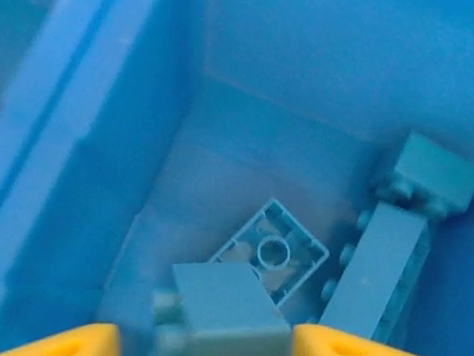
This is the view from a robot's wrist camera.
Input: Suppose the light blue lego located at column 229, row 354 is moved to where the blue divider located at column 56, row 153 now sits. Which way does it go in the image, right or left?
(A) left
(B) right
Output: A
Input: For someone opposite the camera, to bring the light blue lego located at column 229, row 354 closer to the blue divider located at column 56, row 153, should I say move it to your left or right?
(A) right
(B) left
Output: A
Input: If you spun the picture half a turn, which of the light blue lego located at column 229, row 354 or the blue divider located at column 56, row 153 would sit lower in the frame?
(A) the blue divider
(B) the light blue lego
Output: A
